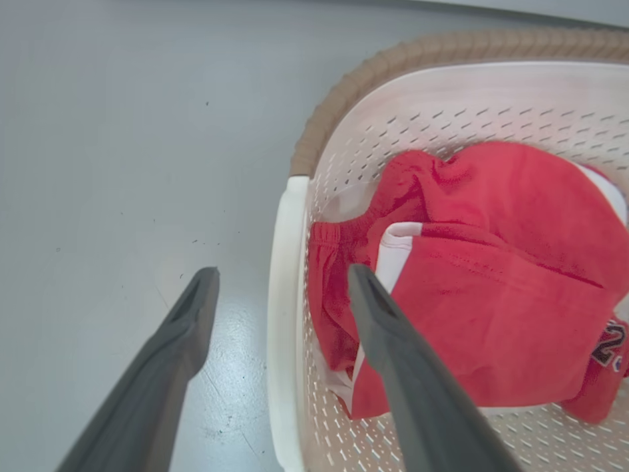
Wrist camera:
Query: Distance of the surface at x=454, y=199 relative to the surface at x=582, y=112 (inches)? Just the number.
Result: 3.0
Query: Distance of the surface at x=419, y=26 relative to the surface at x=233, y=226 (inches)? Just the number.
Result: 8.9
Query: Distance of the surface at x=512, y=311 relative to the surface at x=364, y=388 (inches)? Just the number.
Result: 3.9
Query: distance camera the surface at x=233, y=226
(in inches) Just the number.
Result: 10.3
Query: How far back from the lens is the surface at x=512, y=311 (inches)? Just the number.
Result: 7.5
